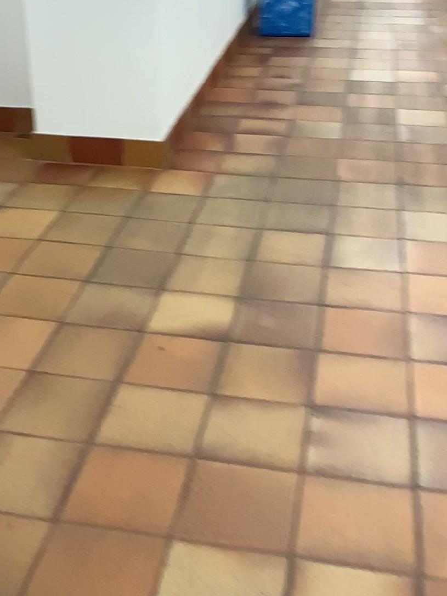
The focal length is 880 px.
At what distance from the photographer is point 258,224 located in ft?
10.4

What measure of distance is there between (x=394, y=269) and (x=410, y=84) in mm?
2221

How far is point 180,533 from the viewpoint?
1.85 m

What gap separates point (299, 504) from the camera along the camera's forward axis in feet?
6.36

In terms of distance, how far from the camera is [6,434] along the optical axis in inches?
83.1

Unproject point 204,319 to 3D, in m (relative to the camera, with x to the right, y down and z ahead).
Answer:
(-0.06, 0.06, 2.60)

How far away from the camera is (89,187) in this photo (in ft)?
11.3

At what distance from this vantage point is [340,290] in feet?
9.04

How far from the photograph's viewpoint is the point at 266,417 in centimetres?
220

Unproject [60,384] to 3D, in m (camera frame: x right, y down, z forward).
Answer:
(-0.43, 0.23, 2.30)

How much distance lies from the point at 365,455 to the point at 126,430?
566 millimetres

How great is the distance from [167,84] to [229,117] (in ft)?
2.36

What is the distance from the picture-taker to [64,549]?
1802 millimetres

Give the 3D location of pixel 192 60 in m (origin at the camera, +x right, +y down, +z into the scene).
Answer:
(-0.14, -1.11, 4.01)

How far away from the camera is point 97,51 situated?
3.44 m
